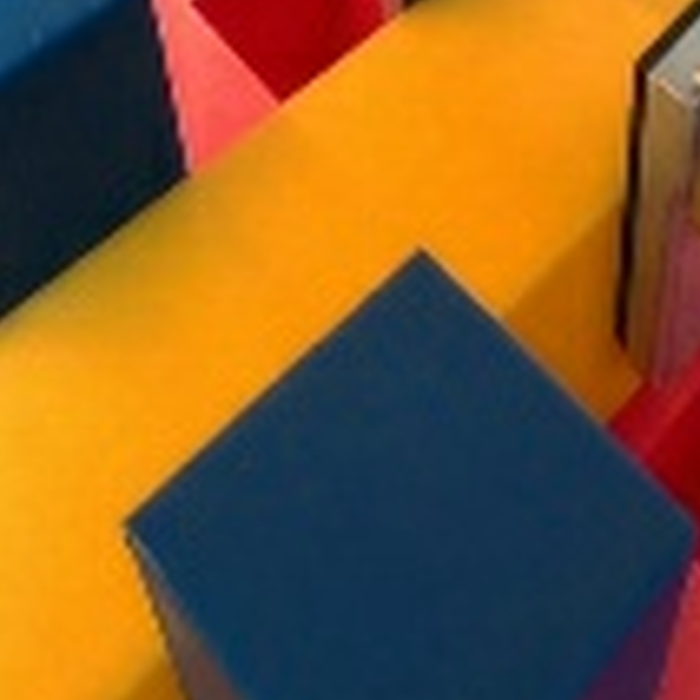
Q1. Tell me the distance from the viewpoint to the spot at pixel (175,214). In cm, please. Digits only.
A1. 11.8

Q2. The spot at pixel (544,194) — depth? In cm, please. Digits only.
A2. 11.6

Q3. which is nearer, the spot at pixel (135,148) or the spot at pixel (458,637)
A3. spot at pixel (458,637)

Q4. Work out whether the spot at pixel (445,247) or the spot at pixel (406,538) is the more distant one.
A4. spot at pixel (445,247)

